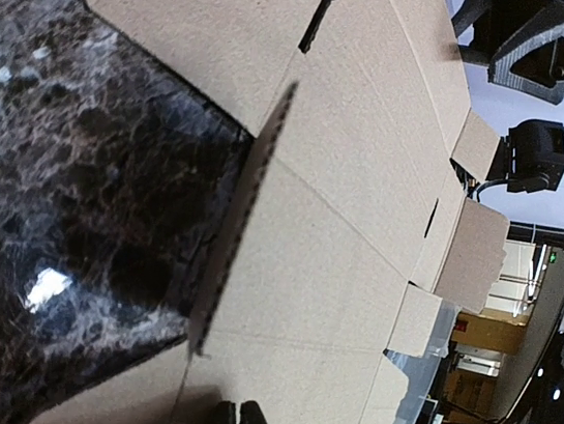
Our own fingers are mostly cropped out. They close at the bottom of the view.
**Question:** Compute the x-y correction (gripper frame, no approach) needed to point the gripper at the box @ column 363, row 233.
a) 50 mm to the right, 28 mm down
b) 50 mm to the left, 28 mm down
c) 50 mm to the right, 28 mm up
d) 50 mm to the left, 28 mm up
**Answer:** c)

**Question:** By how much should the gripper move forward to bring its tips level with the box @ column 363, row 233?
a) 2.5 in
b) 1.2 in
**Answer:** a)

